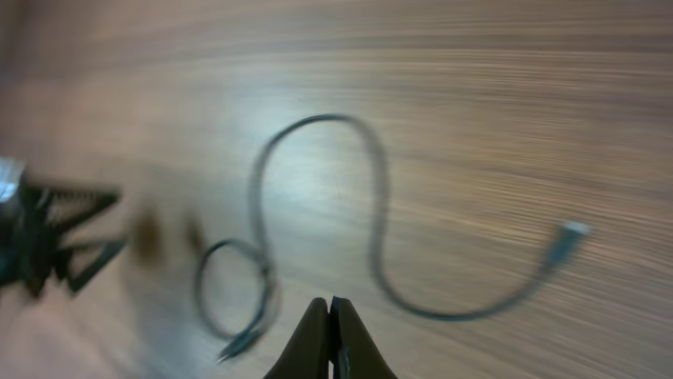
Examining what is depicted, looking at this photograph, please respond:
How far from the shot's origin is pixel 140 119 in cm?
45.7

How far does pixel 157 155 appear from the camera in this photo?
0.432 meters

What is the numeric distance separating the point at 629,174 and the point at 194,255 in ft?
1.299

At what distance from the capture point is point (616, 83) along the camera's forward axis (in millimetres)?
240

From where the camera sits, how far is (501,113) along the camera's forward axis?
26.9cm

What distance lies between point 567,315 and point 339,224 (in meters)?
0.182

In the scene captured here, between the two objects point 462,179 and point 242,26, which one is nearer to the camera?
point 462,179

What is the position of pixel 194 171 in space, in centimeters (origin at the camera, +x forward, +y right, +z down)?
(40.0, -16.8, -2.2)

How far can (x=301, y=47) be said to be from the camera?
36.1 centimetres

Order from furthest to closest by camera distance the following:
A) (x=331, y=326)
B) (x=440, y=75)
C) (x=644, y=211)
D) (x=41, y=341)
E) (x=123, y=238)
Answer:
(x=41, y=341) > (x=123, y=238) > (x=440, y=75) > (x=644, y=211) > (x=331, y=326)

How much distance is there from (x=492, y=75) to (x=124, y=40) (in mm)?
513

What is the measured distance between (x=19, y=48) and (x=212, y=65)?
53.0 cm

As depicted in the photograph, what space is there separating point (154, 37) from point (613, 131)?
1.755 ft

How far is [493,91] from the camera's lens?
10.79 inches

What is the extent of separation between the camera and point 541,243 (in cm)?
24.5

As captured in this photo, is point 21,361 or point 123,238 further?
point 21,361

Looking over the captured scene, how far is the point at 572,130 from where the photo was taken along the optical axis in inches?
9.73

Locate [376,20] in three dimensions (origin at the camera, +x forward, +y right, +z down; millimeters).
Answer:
(328, 38, -163)

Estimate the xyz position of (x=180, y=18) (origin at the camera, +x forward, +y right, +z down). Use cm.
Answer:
(45.3, -21.0, -23.1)

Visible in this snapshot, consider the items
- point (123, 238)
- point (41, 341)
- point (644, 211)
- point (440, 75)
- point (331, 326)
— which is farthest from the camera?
point (41, 341)

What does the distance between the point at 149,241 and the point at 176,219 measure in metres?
0.052

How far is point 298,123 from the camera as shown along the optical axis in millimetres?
348

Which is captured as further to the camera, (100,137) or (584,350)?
(100,137)
